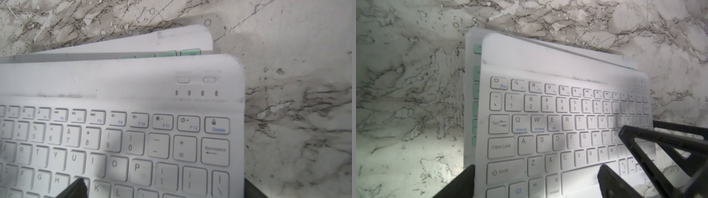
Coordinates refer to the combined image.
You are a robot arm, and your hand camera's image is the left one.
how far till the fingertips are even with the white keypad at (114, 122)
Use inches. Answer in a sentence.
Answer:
Looking down the gripper's axis, the fingertips are behind the white keypad at (114, 122) by 1.2 inches.
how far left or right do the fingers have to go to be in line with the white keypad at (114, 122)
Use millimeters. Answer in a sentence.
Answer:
I need to move sideways to line up with the white keypad at (114, 122), and the move is 34 millimeters left.
